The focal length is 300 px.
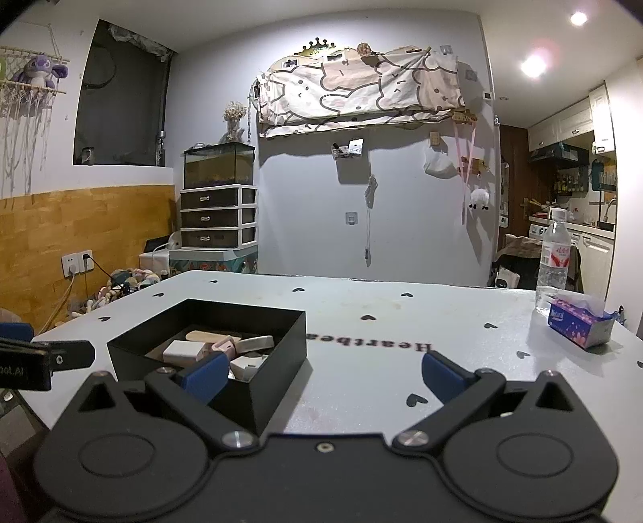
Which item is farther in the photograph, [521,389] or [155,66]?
[155,66]

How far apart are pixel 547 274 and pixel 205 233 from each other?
4.270 feet

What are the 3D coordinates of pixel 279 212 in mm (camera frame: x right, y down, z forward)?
(-238, -325, 1421)

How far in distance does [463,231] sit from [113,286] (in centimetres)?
153.7

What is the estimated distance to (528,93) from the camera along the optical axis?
1707 millimetres

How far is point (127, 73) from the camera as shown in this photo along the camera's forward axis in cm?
104.9

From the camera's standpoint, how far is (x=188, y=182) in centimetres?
127.9

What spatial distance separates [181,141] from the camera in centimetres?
143.4

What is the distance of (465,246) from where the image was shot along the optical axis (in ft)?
4.068

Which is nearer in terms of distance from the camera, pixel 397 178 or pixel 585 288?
pixel 397 178

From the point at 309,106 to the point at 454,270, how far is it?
3.278 ft

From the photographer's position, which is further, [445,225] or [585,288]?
[585,288]

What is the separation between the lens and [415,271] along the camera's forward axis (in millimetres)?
1322

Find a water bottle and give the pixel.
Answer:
(554,265)

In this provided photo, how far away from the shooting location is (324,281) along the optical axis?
77.5 centimetres

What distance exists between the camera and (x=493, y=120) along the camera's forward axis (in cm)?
105.8

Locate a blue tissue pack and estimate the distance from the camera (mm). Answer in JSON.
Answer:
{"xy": [580, 324], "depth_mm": 373}

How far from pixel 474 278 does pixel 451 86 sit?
87.2 centimetres

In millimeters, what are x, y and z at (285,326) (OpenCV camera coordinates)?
(-58, 65, 402)
